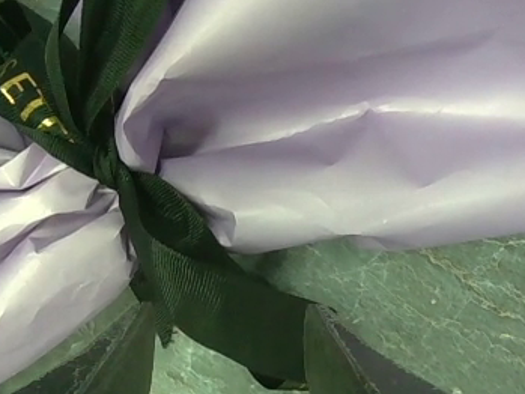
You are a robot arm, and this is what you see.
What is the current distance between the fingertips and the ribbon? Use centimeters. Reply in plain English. Around 8.0 cm to the ribbon.
